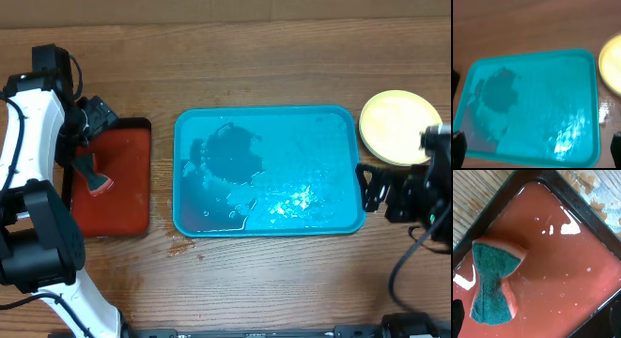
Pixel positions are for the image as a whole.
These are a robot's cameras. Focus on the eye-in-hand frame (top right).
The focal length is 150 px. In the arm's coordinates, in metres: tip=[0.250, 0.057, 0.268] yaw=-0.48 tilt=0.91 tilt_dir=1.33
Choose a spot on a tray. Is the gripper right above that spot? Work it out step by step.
Tray: at (594, 93)
Where the gripper would land: (574, 151)
Gap right in the picture ≈ 0.060 m
Gap up in the picture ≈ 0.131 m
Picture right, in the arm's axes = (cos(yaw), sin(yaw)) = (cos(-0.48), sin(-0.48)) = (0.887, -0.462)
Picture up, in the arm's axes = (-sin(yaw), cos(yaw)) = (0.462, 0.887)
Move = gap right · picture right + gap up · picture up = 0.060 · (0.887, -0.462) + 0.131 · (0.462, 0.887) = (0.114, 0.088) m
Target = tip + move = (0.250, 0.057) + (0.114, 0.088) = (0.364, 0.145) m
Length of the move = √(0.114² + 0.088²) = 0.144 m
Lined up (within 0.02 m)? 0.144 ≥ 0.02, so no
